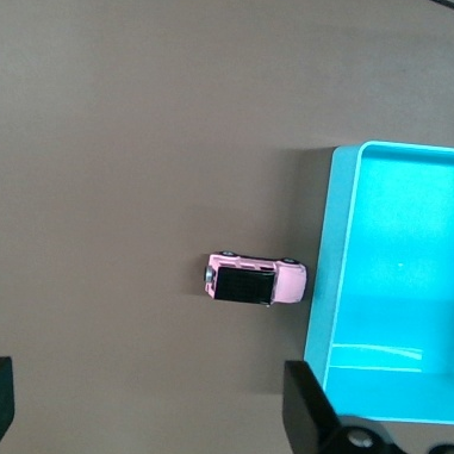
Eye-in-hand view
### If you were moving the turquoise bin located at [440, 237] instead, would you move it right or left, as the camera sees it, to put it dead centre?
left

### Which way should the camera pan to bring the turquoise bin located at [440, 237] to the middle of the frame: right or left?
right

